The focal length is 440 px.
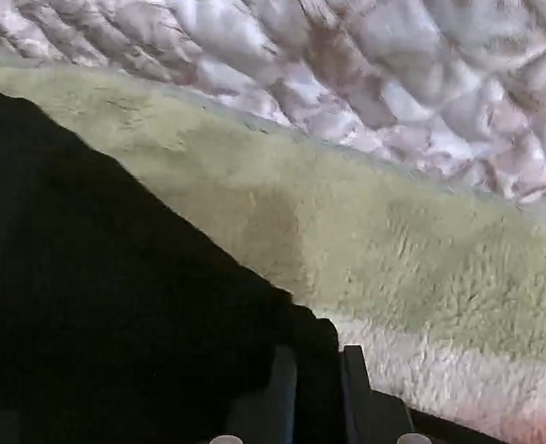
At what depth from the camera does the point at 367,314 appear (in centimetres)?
13.7

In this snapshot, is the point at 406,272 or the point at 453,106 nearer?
the point at 406,272

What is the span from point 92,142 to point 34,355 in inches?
3.45

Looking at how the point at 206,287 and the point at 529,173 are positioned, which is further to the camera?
the point at 529,173

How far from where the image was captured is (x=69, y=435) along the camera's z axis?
110 millimetres

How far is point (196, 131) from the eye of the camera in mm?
176

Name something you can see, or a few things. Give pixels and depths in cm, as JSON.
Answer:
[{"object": "pants", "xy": [66, 306], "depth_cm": 13.0}, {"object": "blanket", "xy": [461, 285], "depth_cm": 13.9}]

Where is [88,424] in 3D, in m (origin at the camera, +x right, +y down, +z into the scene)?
(-0.056, 0.058, 0.112)

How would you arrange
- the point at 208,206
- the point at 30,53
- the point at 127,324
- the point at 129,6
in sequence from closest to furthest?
the point at 127,324 → the point at 208,206 → the point at 129,6 → the point at 30,53

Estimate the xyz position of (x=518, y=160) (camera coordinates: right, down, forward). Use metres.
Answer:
(0.111, -0.030, 0.178)

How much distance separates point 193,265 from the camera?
138 mm

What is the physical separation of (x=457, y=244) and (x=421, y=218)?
0.66 inches

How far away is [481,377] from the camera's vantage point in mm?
119

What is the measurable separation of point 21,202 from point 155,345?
80 mm

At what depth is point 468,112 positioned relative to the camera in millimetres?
177

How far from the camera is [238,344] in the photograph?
12.5 centimetres

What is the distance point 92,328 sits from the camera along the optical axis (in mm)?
127

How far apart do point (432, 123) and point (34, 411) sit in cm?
19.3
